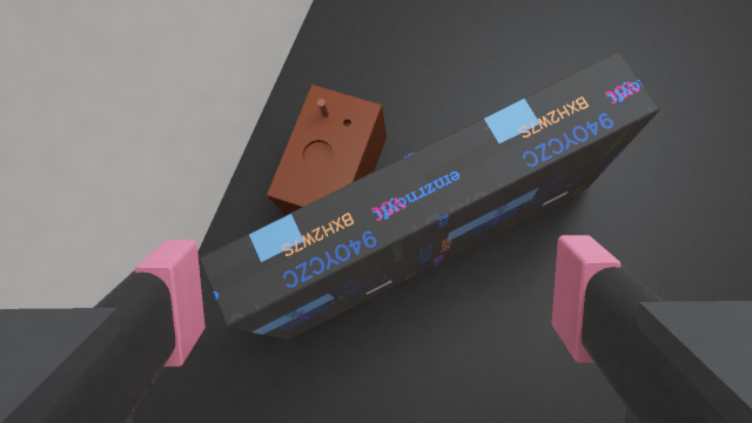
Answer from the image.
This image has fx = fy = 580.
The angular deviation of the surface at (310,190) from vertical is 90°.
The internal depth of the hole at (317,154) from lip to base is 4 millimetres.
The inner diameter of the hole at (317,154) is 20 millimetres.
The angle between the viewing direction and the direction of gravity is 16°.
